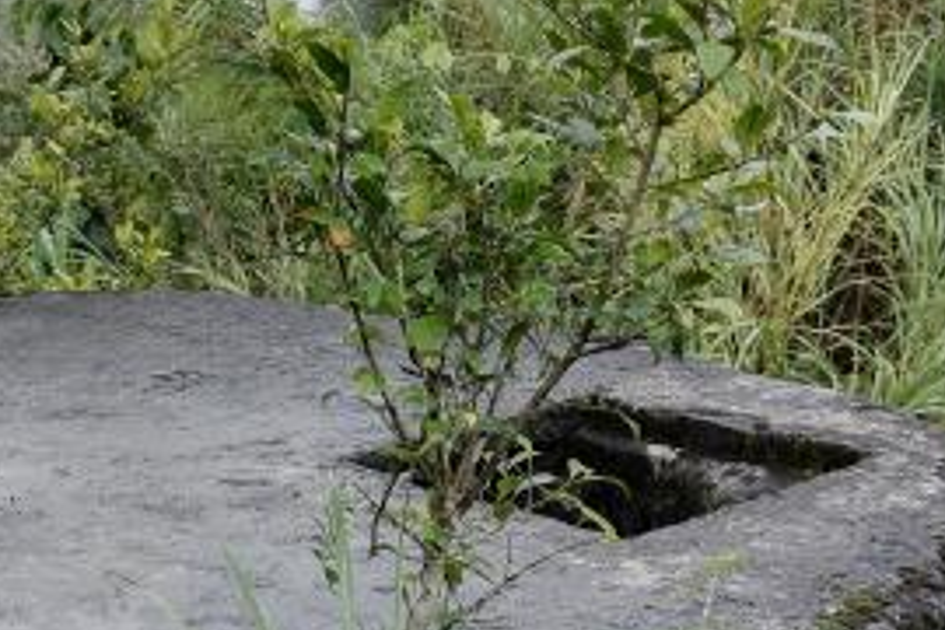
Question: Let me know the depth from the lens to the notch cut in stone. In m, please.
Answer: 3.70 meters

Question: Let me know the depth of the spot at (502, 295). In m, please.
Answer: 2.53 meters

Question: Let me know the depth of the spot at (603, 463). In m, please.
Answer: 3.80 meters

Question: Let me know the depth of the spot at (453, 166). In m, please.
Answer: 2.48 meters

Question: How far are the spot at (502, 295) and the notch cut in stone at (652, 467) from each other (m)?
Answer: 1.24 meters

